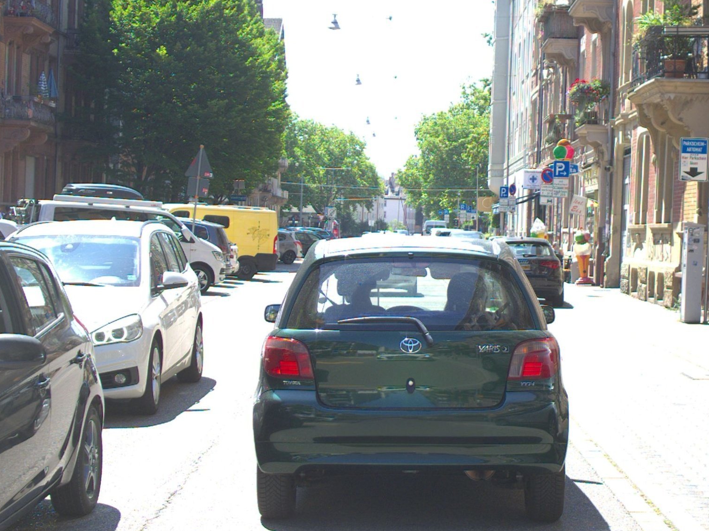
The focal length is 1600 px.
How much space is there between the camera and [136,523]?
842 centimetres

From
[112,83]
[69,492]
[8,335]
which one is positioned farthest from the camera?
[112,83]

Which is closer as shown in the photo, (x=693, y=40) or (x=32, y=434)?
(x=32, y=434)

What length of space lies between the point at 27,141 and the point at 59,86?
2319 mm

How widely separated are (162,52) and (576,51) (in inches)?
641

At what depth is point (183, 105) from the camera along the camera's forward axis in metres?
61.3

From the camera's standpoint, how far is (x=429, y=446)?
303 inches

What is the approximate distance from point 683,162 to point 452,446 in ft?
89.0

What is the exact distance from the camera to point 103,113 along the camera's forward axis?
6285 centimetres

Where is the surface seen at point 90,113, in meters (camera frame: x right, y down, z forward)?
(-10.57, -6.08, 64.14)

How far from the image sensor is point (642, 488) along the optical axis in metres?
9.71

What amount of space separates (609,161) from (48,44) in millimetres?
23656

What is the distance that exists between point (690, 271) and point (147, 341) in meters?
20.6

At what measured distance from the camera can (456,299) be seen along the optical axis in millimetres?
8449

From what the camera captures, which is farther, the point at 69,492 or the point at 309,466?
the point at 69,492

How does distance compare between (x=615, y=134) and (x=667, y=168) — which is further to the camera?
(x=615, y=134)

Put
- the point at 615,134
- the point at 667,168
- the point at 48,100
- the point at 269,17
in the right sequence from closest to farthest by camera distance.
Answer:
the point at 667,168 < the point at 615,134 < the point at 48,100 < the point at 269,17

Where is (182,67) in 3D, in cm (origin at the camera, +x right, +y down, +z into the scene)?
(-655, -750, 6091)

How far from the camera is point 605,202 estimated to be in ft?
152

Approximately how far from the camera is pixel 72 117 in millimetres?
59467

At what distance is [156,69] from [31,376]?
64907 mm

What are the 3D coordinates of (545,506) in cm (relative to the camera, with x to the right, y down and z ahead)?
(98, 123, 818)

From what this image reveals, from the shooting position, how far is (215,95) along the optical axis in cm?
6365
